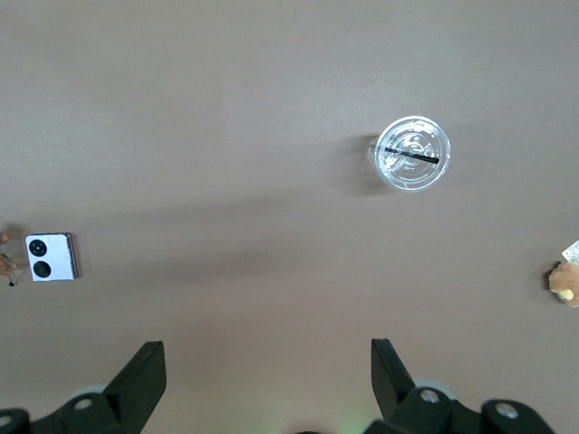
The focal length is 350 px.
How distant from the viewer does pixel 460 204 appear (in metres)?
0.599

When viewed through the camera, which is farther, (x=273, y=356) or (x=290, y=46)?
(x=273, y=356)

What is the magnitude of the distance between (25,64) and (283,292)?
1.898ft

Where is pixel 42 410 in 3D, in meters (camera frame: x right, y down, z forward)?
(-0.502, 0.388, 0.699)

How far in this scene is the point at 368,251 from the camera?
0.620 m

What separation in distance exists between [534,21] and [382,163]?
0.360 metres

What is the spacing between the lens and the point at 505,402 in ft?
0.322

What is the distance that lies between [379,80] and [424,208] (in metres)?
0.228

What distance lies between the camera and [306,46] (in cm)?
55.7

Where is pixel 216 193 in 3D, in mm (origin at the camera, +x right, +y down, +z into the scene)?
(-130, -44, 606)

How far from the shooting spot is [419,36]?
550 mm

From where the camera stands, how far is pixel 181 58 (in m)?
0.565

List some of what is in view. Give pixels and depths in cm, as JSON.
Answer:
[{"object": "statue", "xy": [8, 266], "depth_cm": 62.2}, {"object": "phone", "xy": [52, 259], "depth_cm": 61.8}]

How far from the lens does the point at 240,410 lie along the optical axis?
2.259ft

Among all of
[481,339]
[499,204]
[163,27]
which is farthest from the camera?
[481,339]

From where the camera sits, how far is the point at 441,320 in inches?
25.26

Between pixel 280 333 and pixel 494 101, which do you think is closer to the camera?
pixel 494 101

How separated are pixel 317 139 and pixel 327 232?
0.161 m
